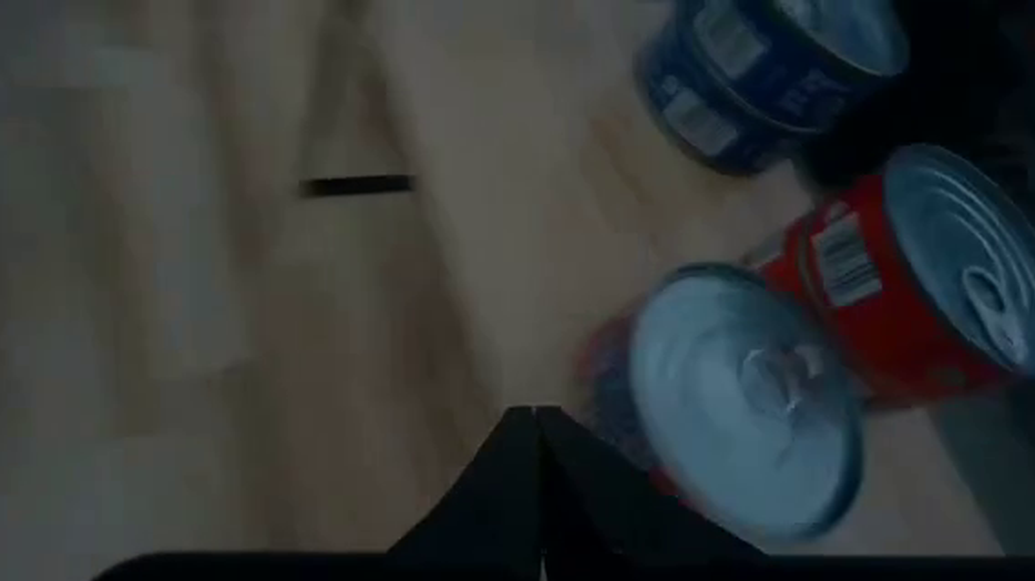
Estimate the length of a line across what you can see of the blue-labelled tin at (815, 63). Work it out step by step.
Actual size ≈ 7.2 cm
Endpoints: (709, 63), (906, 63)
Size in the image = 906 − 709 = 197 px
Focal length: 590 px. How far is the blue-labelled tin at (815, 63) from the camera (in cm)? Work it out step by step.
Distance = focal length × actual size ÷ size in the image = 590 × 7.2 ÷ 197 = 21.6 cm
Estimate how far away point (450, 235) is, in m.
0.19
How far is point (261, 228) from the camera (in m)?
0.33
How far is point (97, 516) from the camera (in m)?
0.24
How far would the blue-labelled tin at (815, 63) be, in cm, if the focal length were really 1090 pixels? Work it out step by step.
Distance = focal length × actual size ÷ size in the image = 1090 × 7.2 ÷ 197 = 39.8 cm
